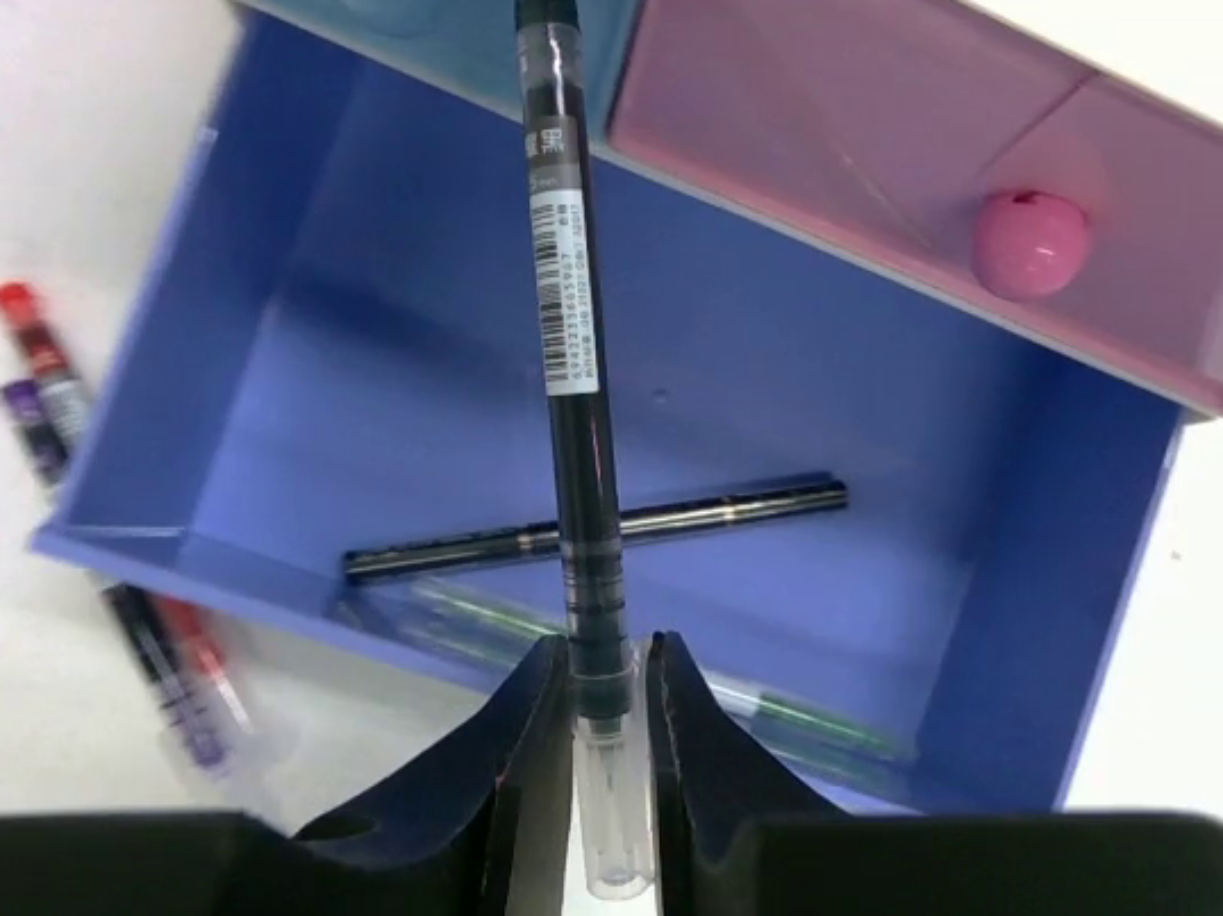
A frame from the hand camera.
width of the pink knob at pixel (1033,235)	0.7 inches.
